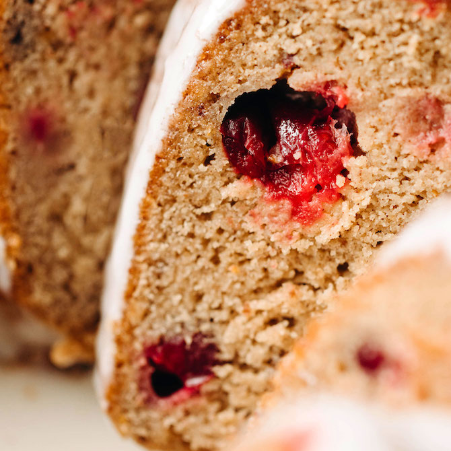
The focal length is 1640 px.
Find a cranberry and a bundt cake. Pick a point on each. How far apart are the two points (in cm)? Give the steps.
Cranberry: pixel (293, 143), depth: about 21.3 cm
Bundt cake: pixel (321, 136), depth: about 21.3 cm
Offset across the image: about 0.4 cm
Depth offset = 21.3 - 21.3 = 0.0 cm
Total distance = sqrt(offset across the image^2 + depth offset^2) = sqrt(0.4^2 + 0.0^2) = 0.4 cm
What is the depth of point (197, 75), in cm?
21.2
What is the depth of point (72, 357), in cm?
25.8
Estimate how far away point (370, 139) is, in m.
0.211
